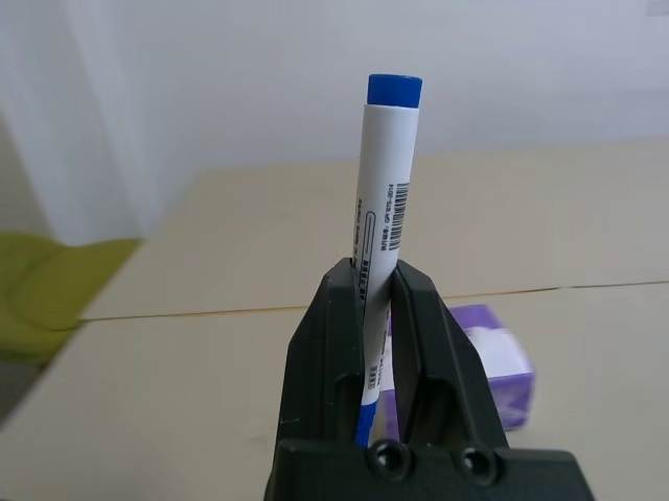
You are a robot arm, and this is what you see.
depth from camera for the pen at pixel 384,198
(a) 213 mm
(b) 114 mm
(b) 114 mm
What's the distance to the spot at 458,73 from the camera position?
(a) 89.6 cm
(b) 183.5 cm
(a) 89.6 cm
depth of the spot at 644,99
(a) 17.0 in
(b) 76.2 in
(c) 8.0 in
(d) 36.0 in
(d) 36.0 in
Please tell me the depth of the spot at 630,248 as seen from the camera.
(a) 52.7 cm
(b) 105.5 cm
(a) 52.7 cm
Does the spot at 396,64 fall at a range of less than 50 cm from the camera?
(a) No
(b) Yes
(a) No
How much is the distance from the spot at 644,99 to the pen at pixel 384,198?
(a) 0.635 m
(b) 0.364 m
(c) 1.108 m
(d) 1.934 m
(c) 1.108 m
